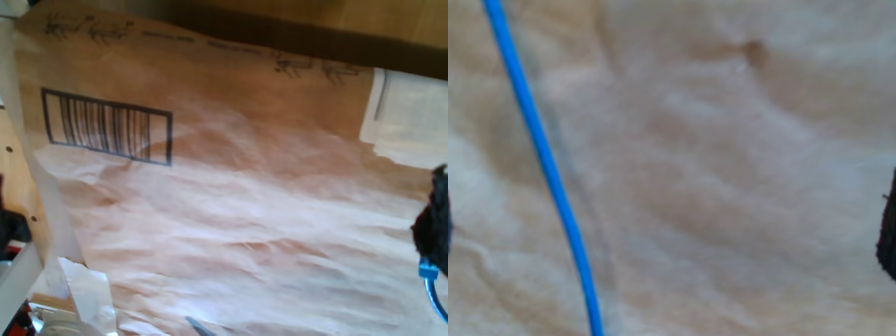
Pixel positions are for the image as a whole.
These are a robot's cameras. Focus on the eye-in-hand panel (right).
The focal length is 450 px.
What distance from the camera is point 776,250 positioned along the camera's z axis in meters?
0.257

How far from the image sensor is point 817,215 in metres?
0.247

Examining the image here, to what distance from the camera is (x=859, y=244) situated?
252 millimetres

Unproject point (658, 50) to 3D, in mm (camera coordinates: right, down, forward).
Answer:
(-7, -59, 224)

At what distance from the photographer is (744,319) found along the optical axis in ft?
0.906

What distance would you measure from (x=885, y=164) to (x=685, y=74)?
115mm

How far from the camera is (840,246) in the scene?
0.253 metres

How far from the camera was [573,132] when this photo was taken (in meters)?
0.245

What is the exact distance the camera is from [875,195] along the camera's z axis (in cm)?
24.0

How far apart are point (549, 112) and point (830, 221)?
0.537ft

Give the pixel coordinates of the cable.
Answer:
(550,174)

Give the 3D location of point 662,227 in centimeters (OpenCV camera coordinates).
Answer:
(-0.6, 3.4, 26.0)

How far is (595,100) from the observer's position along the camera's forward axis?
23.7cm

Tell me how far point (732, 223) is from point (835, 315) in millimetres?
87

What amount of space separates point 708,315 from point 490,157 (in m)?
0.159
